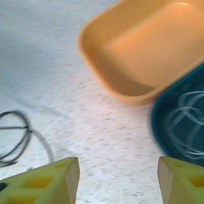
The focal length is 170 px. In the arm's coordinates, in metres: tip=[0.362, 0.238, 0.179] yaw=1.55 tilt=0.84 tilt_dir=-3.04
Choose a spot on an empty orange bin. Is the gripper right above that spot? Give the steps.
Empty orange bin: at (158, 46)
Where the gripper would land: (134, 167)
Error right in the picture ≈ 0.054 m
Error up in the picture ≈ 0.204 m
Picture right, in the arm's axes = (cos(yaw), sin(yaw)) = (cos(1.55), sin(1.55)) = (0.021, 1.000)
Picture up, in the arm's axes = (-sin(yaw), cos(yaw)) = (-1.000, 0.021)
Move = error right · picture right + error up · picture up = 0.054 · (0.021, 1.000) + 0.204 · (-1.000, 0.021) = (-0.203, 0.058) m
Target = tip + move = (0.362, 0.238) + (-0.203, 0.058) = (0.159, 0.296) m
Distance to move = √((-0.203)² + 0.058²) = 0.211 m
Lined up (within 0.02 m)? 0.211 ≥ 0.02, so no
